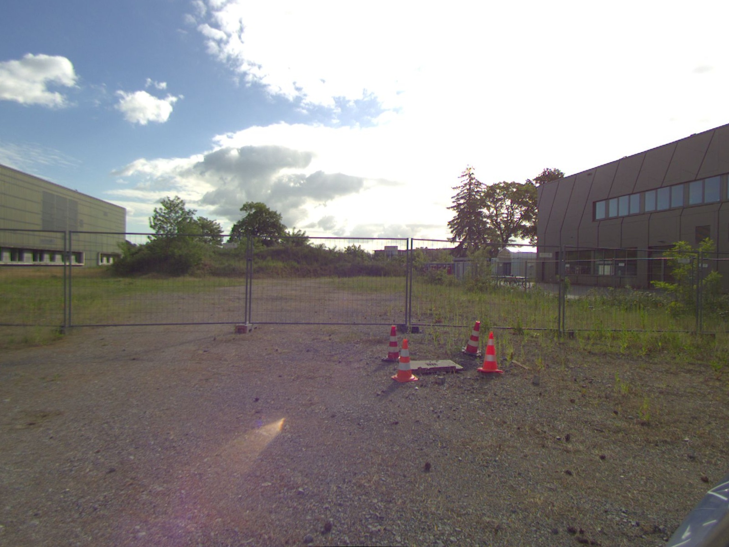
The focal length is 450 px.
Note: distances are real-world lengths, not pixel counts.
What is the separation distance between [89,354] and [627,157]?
1543 inches

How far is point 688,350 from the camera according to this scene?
856 cm

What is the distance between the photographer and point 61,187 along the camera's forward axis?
54.5 metres

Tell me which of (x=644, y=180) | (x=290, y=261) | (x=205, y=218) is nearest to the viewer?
(x=644, y=180)

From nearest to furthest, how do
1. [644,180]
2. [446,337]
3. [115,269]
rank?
[446,337], [644,180], [115,269]

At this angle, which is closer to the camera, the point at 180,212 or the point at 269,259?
the point at 180,212

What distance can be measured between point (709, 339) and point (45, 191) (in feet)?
201

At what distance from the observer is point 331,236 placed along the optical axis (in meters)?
9.85

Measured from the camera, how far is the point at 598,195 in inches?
1530

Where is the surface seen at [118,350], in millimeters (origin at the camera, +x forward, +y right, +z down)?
(7289, -3994, 1200)

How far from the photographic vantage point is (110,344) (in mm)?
7785

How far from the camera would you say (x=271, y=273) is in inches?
2053

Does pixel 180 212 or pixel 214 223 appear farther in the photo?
pixel 214 223

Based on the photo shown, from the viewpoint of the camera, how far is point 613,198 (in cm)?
3757

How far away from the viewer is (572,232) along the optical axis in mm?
42375

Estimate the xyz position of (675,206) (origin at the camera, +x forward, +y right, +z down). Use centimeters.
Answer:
(3119, 2128, -442)

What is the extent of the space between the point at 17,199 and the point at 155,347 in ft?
166

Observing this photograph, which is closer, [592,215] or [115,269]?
[592,215]

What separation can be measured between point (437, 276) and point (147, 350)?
3041 centimetres

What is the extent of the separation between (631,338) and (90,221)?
6945cm

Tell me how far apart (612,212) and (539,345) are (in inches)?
1366

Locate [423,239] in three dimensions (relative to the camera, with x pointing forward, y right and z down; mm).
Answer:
(9966, 1302, -714)

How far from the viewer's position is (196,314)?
12.0 meters
